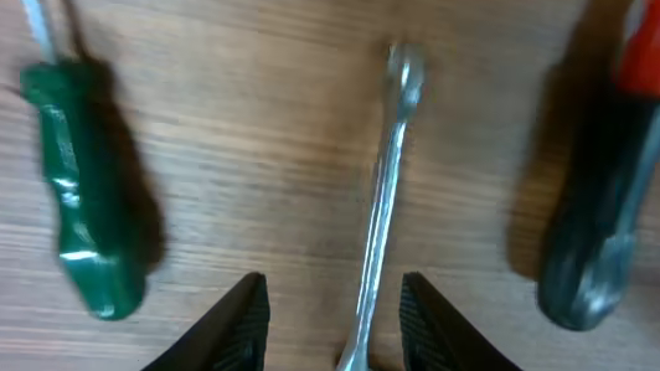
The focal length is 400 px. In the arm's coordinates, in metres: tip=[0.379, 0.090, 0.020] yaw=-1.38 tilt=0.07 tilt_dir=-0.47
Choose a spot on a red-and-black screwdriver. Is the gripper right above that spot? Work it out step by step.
Red-and-black screwdriver: pixel (610, 204)
Where the gripper would land: (331, 220)
Offset right in the picture ≈ 0.073 m
Offset up in the picture ≈ 0.014 m
Picture right, in the arm's axes = (cos(yaw), sin(yaw)) = (cos(-1.38), sin(-1.38)) = (0.190, -0.982)
Picture up, in the arm's axes = (-sin(yaw), cos(yaw)) = (0.982, 0.190)
Move = offset right · picture right + offset up · picture up = 0.073 · (0.190, -0.982) + 0.014 · (0.982, 0.190) = (0.028, -0.069) m
New position = tip + move = (0.379, 0.090) + (0.028, -0.069) = (0.407, 0.021) m
Length of the move = √(0.028² + (-0.069)²) = 0.074 m
Lined up (within 0.02 m)? 0.074 ≥ 0.02, so no
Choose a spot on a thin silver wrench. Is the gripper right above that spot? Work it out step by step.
Thin silver wrench: pixel (383, 173)
Where the gripper would land: (331, 220)
Offset right in the picture ≈ 0.015 m
Offset up in the picture ≈ 0.016 m
Picture right, in the arm's axes = (cos(yaw), sin(yaw)) = (cos(-1.38), sin(-1.38)) = (0.190, -0.982)
Picture up, in the arm's axes = (-sin(yaw), cos(yaw)) = (0.982, 0.190)
Move = offset right · picture right + offset up · picture up = 0.015 · (0.190, -0.982) + 0.016 · (0.982, 0.190) = (0.019, -0.012) m
New position = tip + move = (0.379, 0.090) + (0.019, -0.012) = (0.398, 0.078) m
Length of the move = √(0.019² + (-0.012)²) = 0.022 m
Lined up (within 0.02 m)? 0.022 ≥ 0.02, so no
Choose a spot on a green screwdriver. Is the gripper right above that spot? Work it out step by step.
Green screwdriver: pixel (83, 204)
Where the gripper would land: (331, 220)
Offset right in the picture ≈ -0.062 m
Offset up in the picture ≈ 0.015 m
Picture right, in the arm's axes = (cos(yaw), sin(yaw)) = (cos(-1.38), sin(-1.38)) = (0.190, -0.982)
Picture up, in the arm's axes = (-sin(yaw), cos(yaw)) = (0.982, 0.190)
Move = offset right · picture right + offset up · picture up = -0.062 · (0.190, -0.982) + 0.015 · (0.982, 0.190) = (0.003, 0.064) m
New position = tip + move = (0.379, 0.090) + (0.003, 0.064) = (0.382, 0.154) m
Length of the move = √(0.003² + 0.064²) = 0.064 m
Lined up (within 0.02 m)? 0.064 ≥ 0.02, so no
